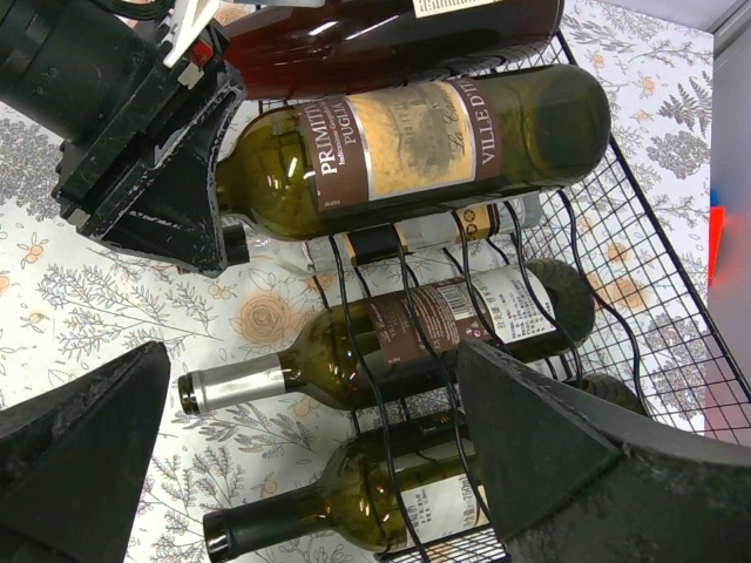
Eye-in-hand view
Printing this photo line by line beginning at the top, would the green wine bottle at (359, 161) start printing later than the black cap at (238, 246)? No
Looking at this photo's reflection in a mirror, which side of the picture is the wine rack at (656, 345) on, left or right? Left
Scanning upward from the bottom edge of the image, which of the green wine bottle at (359, 161) or the black cap at (238, 246) do you hit first? The black cap
Which way would a fan aimed from the black cap at (238, 246) at the dark bottle at (356, 46) push the air, left or right as seen by the camera? Right
If the black cap at (238, 246) were removed, would the number of items to the left of the gripper, from the camera's view, go down? Yes
